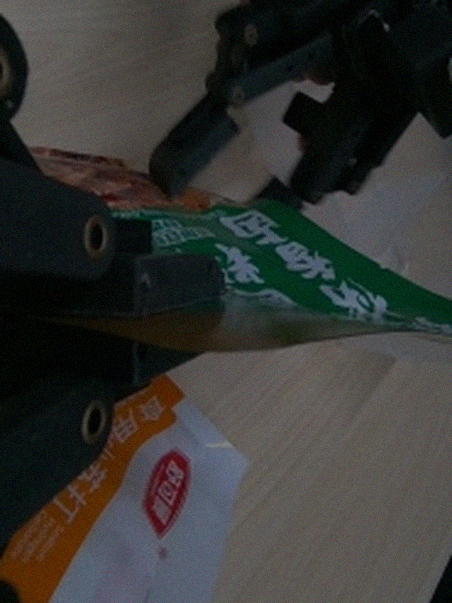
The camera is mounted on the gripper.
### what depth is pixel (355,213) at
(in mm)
Around 429mm

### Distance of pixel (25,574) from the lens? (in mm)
Around 202mm

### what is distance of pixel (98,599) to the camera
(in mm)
Around 214mm

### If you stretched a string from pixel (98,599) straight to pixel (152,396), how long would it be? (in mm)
Around 83mm

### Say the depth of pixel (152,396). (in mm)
Around 261mm

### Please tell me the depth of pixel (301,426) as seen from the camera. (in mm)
Around 390mm

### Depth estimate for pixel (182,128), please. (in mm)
Around 208mm

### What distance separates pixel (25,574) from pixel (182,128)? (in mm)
Around 177mm

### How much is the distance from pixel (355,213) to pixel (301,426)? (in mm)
Around 172mm

